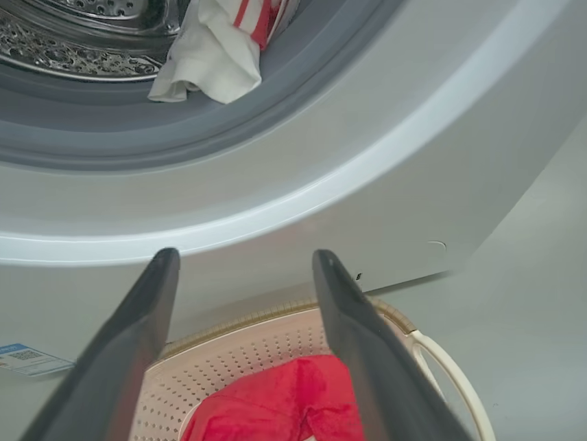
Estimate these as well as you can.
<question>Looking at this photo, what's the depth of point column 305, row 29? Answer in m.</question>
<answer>0.202 m</answer>
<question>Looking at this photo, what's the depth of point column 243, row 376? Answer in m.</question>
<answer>0.345 m</answer>
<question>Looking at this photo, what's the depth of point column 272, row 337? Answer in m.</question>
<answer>0.325 m</answer>
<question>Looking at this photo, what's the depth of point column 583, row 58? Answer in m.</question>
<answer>0.217 m</answer>
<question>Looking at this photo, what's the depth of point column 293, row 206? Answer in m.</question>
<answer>0.266 m</answer>
